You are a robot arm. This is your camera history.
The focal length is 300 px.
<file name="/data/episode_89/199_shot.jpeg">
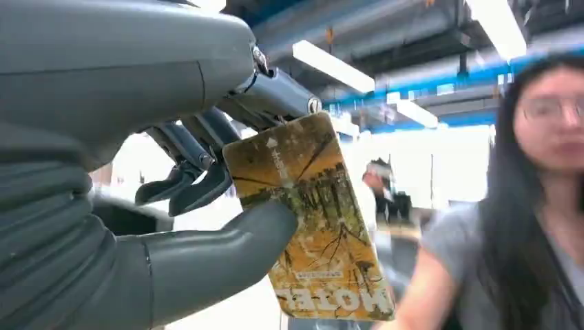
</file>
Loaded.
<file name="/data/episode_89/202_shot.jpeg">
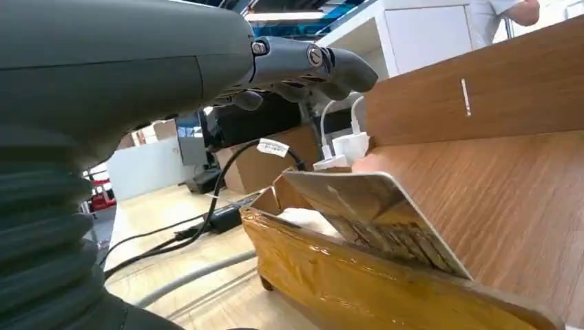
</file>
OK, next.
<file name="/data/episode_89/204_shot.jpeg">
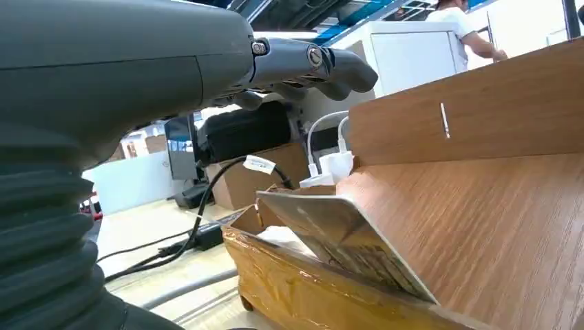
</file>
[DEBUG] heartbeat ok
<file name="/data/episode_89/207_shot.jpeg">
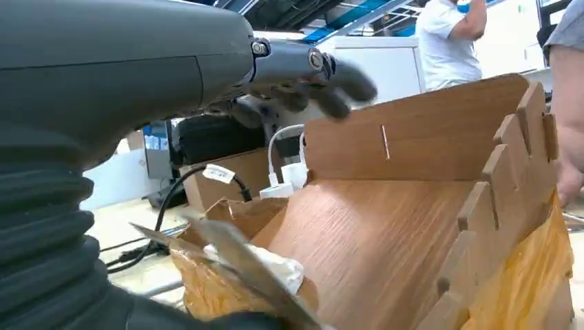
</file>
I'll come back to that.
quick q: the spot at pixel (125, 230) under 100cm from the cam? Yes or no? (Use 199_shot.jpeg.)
Yes

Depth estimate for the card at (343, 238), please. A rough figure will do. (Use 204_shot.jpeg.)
10cm

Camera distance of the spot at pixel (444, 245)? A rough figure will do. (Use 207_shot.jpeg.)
17cm

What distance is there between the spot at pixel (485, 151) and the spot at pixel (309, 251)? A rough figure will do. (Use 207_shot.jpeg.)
14cm

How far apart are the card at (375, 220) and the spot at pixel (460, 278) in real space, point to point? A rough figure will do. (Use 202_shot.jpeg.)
3cm

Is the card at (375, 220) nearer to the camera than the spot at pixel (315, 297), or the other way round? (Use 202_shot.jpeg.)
The card at (375, 220)

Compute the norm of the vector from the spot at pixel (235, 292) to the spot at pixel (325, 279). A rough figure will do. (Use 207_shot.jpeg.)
6cm

